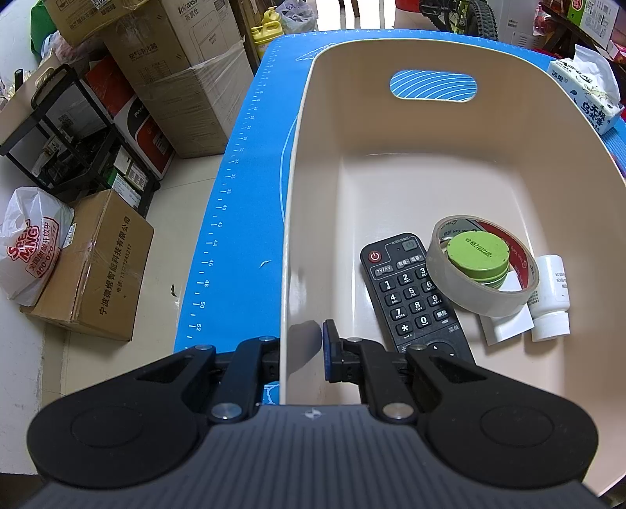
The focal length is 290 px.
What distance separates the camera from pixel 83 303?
563 mm

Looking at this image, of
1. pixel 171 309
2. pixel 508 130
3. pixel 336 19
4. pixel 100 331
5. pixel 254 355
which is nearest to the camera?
pixel 254 355

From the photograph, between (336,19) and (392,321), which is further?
(336,19)

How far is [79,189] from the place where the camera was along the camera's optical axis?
70.3cm

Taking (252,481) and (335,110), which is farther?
(335,110)

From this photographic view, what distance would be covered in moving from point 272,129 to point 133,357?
759 mm

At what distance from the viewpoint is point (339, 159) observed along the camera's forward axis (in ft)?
0.857

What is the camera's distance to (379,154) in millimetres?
268

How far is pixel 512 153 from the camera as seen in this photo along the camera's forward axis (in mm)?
227

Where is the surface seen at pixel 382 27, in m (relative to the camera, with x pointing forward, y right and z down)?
(1.356, 0.430, -1.401)

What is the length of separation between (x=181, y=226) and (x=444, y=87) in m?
0.831

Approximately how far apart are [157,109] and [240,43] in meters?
0.413

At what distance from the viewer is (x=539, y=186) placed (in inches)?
7.86

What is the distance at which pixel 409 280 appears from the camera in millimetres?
197

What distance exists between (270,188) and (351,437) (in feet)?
0.831

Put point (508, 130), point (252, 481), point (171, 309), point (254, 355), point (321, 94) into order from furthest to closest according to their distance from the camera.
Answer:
point (171, 309) > point (508, 130) > point (321, 94) > point (254, 355) > point (252, 481)

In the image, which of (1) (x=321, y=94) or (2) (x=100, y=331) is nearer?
(1) (x=321, y=94)

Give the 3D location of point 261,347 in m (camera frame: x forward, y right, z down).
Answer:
(0.093, -0.017, 0.031)

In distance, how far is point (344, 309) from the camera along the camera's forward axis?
20.9 centimetres

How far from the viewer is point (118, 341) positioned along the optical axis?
0.731 meters

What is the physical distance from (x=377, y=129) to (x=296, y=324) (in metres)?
0.214

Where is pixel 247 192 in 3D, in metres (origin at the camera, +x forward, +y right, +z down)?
(0.280, -0.065, -0.063)

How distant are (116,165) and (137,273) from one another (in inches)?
14.18
